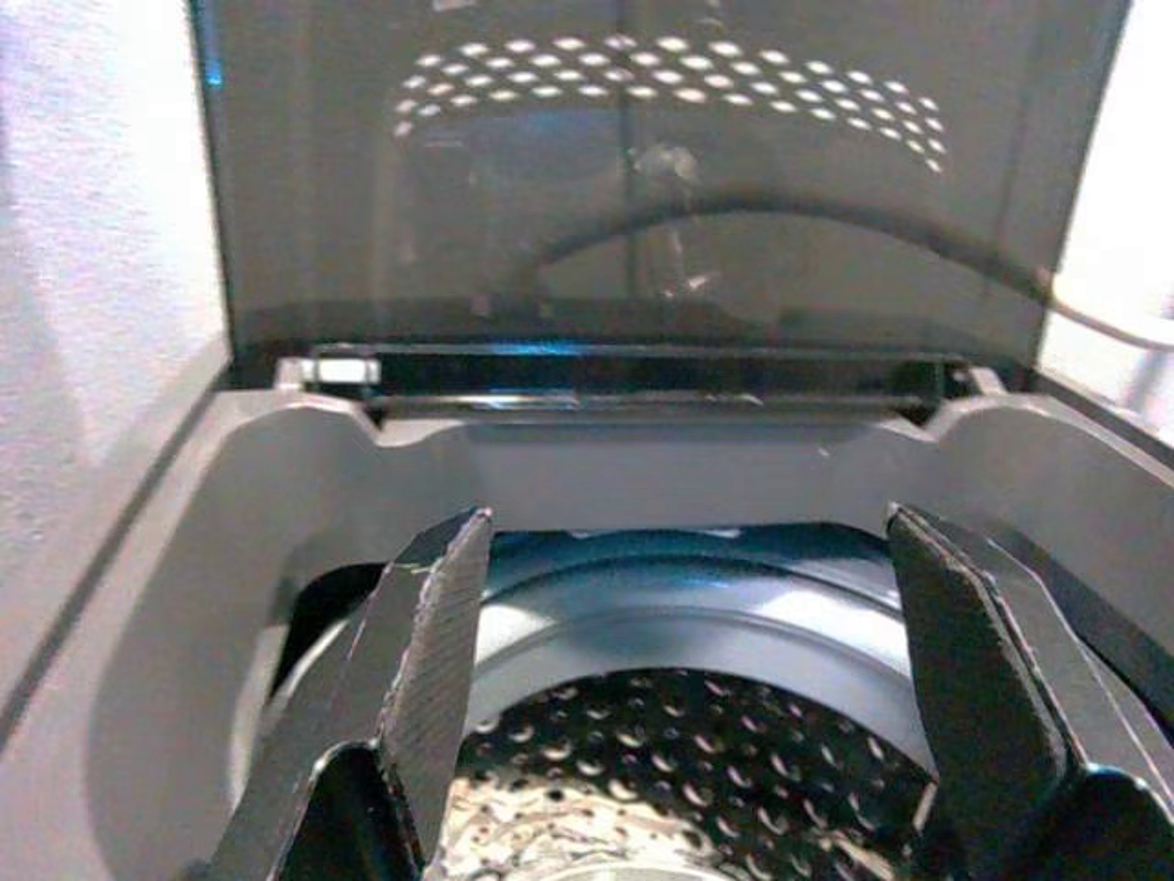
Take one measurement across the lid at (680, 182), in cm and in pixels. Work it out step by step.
Actual span: about 41.5 cm
Endpoints: (217, 182), (1077, 182)
Span in pixels = 1077 - 217 = 860 px
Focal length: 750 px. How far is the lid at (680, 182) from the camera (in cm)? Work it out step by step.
Depth = focal length * actual span / span in pixels = 750 * 41.5 / 860 = 36.2 cm
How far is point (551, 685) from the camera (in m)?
0.469
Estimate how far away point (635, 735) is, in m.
0.486
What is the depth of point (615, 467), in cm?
38.0
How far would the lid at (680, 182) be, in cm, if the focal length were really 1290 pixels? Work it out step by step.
Depth = focal length * actual span / span in pixels = 1290 * 41.5 / 860 = 62.2 cm
